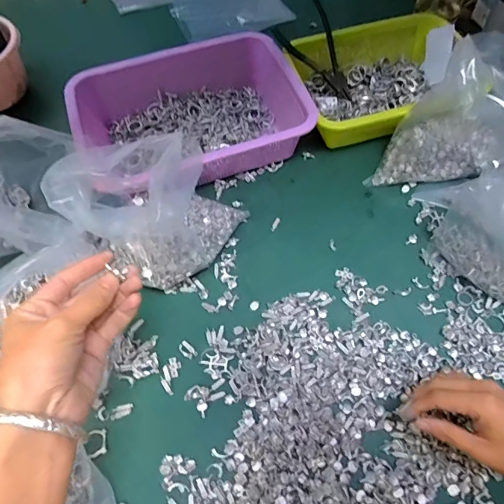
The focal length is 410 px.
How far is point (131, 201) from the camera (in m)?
0.408
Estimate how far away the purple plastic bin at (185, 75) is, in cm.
59.1
